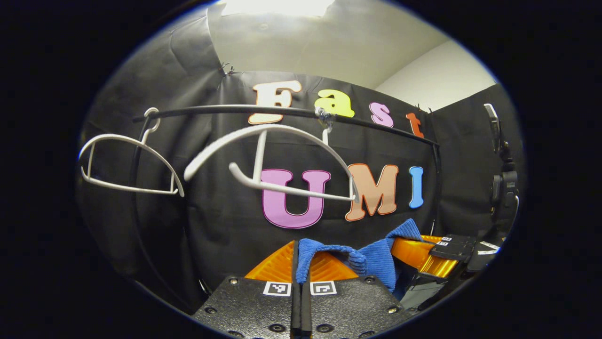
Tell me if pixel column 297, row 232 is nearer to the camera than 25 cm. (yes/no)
No.
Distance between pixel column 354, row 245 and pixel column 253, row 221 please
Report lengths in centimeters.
It comes to 48.5 cm.
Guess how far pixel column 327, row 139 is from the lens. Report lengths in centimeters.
Estimated at 26.1 cm.
